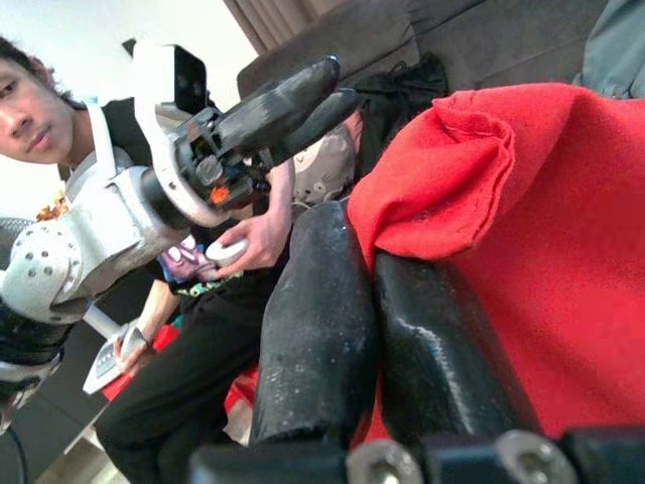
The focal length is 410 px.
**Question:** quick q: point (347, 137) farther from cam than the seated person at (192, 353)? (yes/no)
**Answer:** Yes.

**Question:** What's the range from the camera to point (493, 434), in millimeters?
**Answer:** 63 millimeters.

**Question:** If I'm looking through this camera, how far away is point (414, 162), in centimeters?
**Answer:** 6.8 centimeters.

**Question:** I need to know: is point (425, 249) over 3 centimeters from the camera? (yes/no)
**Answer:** Yes.

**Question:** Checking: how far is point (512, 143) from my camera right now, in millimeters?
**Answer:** 63 millimeters.

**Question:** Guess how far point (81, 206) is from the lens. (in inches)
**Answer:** 9.9 inches.

